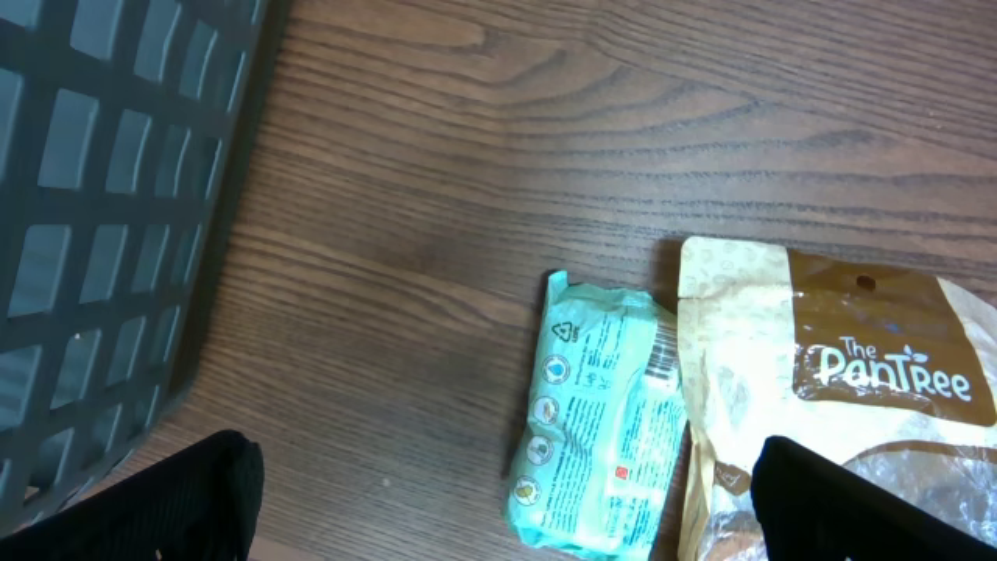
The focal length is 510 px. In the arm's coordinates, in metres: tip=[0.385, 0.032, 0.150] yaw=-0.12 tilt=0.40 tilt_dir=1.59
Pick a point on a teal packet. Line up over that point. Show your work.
Teal packet: at (597, 454)
Spot straight below the gripper: (516, 331)
Error right in the picture ≈ 0.037 m
Error up in the picture ≈ -0.050 m
Picture right, in the arm's axes = (cos(yaw), sin(yaw)) = (cos(-0.12), sin(-0.12)) = (0.993, -0.120)
Picture up, in the arm's axes = (-sin(yaw), cos(yaw)) = (0.120, 0.993)
Move = error right · picture right + error up · picture up = 0.037 · (0.993, -0.120) + (-0.050) · (0.120, 0.993) = (0.031, -0.054) m
New position = tip + move = (0.385, 0.032) + (0.031, -0.054) = (0.416, -0.022) m
Distance to move = √(0.031² + (-0.054)²) = 0.062 m
Lined up before the move (within 0.02 m)? 0.062 ≥ 0.02, so no
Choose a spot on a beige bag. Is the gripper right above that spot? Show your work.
Beige bag: at (838, 351)
Spot straight below the gripper: (516, 331)
Error right in the picture ≈ 0.129 m
Error up in the picture ≈ 0.002 m
Picture right, in the arm's axes = (cos(yaw), sin(yaw)) = (cos(-0.12), sin(-0.12)) = (0.993, -0.120)
Picture up, in the arm's axes = (-sin(yaw), cos(yaw)) = (0.120, 0.993)
Move = error right · picture right + error up · picture up = 0.129 · (0.993, -0.120) + 0.002 · (0.120, 0.993) = (0.128, -0.013) m
New position = tip + move = (0.385, 0.032) + (0.128, -0.013) = (0.513, 0.019) m
Distance to move = √(0.128² + (-0.013)²) = 0.129 m
Lined up (within 0.02 m)? 0.129 ≥ 0.02, so no
